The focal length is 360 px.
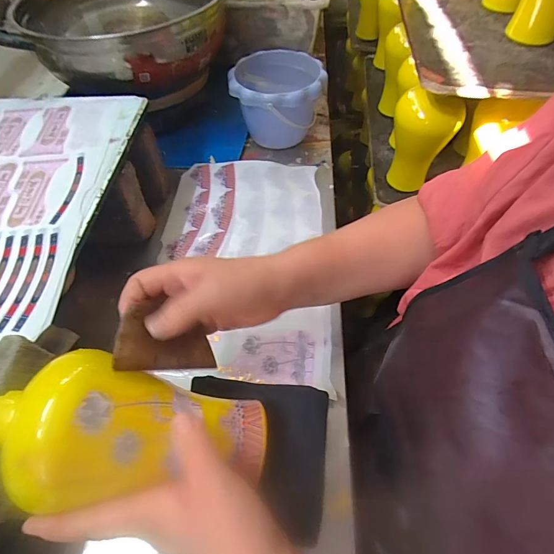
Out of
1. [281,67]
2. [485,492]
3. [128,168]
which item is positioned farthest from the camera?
[281,67]

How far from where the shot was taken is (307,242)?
331mm

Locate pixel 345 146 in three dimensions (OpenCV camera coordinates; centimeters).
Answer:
(23.2, -44.1, 120.4)

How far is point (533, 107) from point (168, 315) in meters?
0.599

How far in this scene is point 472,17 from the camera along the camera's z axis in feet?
1.957

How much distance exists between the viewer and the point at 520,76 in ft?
1.572

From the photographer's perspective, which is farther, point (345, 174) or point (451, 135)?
point (345, 174)

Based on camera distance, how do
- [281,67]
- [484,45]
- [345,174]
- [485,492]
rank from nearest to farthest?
1. [485,492]
2. [484,45]
3. [281,67]
4. [345,174]

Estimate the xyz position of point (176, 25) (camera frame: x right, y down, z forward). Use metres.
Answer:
(-0.141, -0.353, 0.495)

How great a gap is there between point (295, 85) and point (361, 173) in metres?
0.531

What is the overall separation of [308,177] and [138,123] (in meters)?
0.273

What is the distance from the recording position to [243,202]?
0.559m

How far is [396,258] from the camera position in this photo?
14.15 inches

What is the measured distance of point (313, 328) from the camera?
43.4 centimetres

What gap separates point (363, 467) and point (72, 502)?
252 millimetres

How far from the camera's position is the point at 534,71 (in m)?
0.482

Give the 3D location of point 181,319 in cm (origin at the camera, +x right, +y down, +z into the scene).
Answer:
(-7.0, 3.1, 26.0)

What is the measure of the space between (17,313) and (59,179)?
17.5 cm

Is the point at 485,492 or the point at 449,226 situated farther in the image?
the point at 449,226

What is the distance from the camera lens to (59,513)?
223mm

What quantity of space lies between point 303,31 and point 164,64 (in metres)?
0.387

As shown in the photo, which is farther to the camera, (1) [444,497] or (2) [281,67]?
(2) [281,67]

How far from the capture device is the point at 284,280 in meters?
0.294
